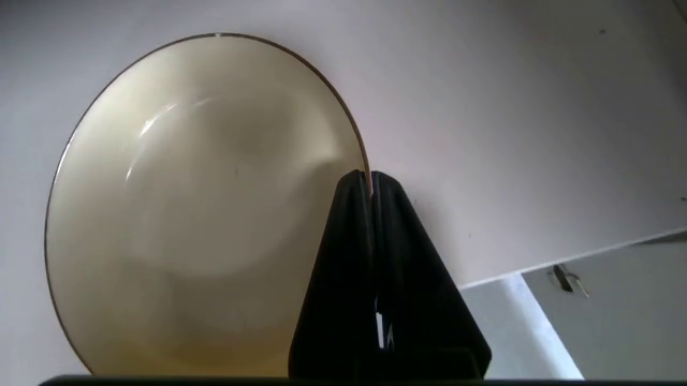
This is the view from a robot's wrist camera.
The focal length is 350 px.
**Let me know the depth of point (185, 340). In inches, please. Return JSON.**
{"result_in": 6.0}

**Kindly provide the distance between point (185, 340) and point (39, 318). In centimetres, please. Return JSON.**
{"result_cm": 7.6}

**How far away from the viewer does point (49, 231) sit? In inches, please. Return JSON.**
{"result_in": 5.7}

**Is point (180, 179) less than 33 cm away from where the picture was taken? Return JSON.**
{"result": true}

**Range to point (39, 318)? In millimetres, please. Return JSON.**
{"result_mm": 164}

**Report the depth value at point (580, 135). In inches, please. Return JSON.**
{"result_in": 5.2}

